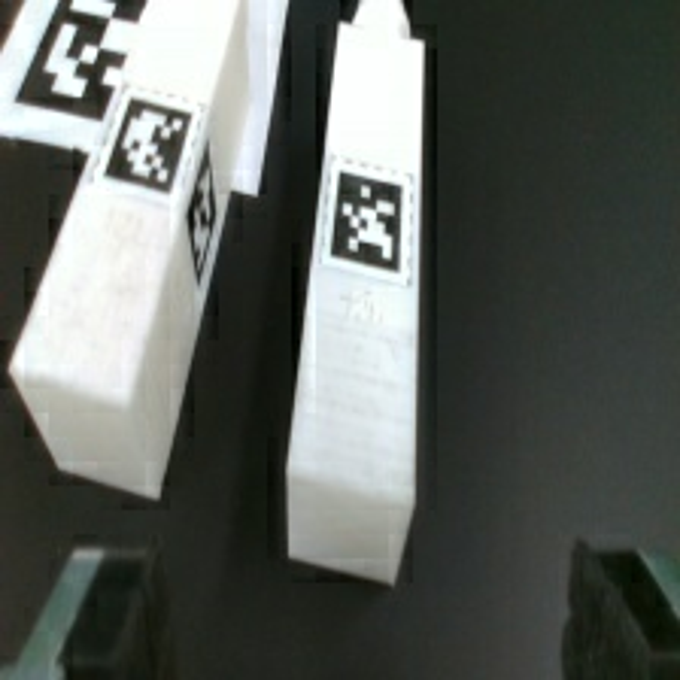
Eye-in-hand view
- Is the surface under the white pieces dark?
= Yes, the surface is black or very dark.
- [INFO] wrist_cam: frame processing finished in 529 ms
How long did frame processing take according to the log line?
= Frame processing took 529 ms.
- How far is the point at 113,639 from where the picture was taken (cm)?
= 6.8
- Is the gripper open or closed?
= The gripper is open, with its two fingers far apart.
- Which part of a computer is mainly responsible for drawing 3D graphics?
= The graphics processor (GPU)
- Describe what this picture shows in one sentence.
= Two long white blocks with black-and-white square markers lie on a dark surface, with a sheet bearing a larger marker at the top left and gripper fingers at the bottom corners.
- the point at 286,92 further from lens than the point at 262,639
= yep
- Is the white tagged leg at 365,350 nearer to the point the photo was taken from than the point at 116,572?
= nope
